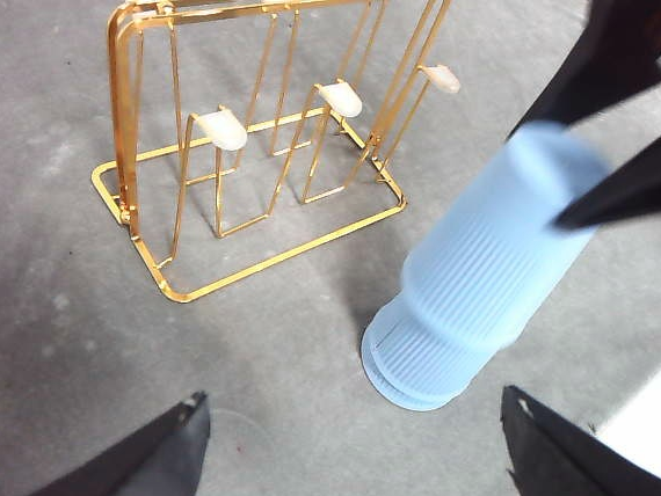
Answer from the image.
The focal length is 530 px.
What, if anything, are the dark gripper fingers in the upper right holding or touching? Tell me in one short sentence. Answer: They are at the top end of a light blue, ribbed, cup-like object.
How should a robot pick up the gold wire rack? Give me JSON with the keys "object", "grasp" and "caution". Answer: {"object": "gold wire rack", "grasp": "close the fingers around the top bars and lift straight up", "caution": "use a gentle grip so the thin wires do not bend"}
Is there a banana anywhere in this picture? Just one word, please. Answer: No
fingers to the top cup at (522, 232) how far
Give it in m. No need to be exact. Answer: 0.16
